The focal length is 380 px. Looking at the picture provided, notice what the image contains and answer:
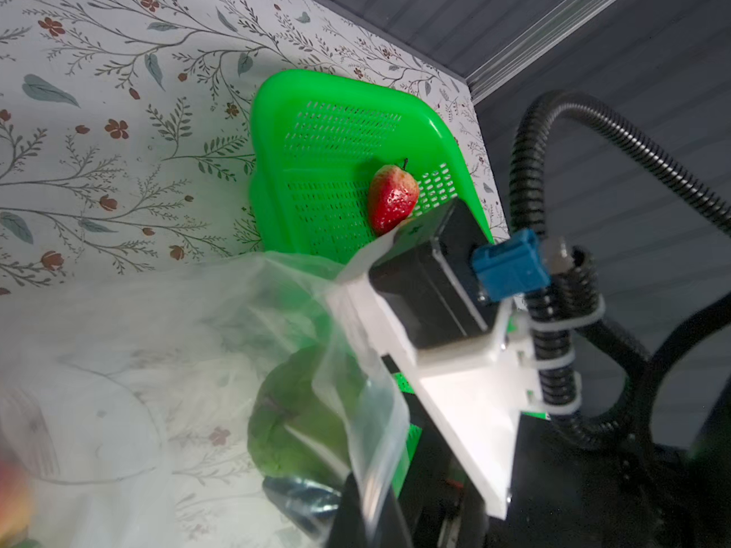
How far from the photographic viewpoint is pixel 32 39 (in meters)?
0.28

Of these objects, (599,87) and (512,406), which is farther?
(599,87)

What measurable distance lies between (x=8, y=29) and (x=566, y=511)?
42.1 cm

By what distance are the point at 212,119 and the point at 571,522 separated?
376 millimetres

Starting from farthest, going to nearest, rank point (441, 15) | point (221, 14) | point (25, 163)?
1. point (441, 15)
2. point (221, 14)
3. point (25, 163)

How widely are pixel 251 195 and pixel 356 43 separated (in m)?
0.32

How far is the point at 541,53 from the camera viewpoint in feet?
2.32

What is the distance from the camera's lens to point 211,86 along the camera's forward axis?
1.192ft

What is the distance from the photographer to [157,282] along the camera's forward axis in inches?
11.16

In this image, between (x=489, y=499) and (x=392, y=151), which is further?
(x=392, y=151)

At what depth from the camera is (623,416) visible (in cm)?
13.5

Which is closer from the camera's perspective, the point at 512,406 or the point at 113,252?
the point at 512,406

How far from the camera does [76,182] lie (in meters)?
0.27

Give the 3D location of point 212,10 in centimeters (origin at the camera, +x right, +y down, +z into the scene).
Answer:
(-15.6, -25.1, 38.9)

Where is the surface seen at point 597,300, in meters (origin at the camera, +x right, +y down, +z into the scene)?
(0.066, 0.007, 0.108)

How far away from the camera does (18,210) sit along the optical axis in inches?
9.61

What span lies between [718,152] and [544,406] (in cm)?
62.6

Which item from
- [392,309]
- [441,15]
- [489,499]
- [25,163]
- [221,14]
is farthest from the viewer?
[441,15]

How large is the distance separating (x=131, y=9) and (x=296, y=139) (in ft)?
0.57

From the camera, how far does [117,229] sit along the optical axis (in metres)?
0.28

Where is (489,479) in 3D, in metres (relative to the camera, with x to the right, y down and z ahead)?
(0.041, 0.063, 0.125)

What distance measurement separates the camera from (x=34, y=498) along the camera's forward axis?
0.641ft

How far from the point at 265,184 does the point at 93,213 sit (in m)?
0.13
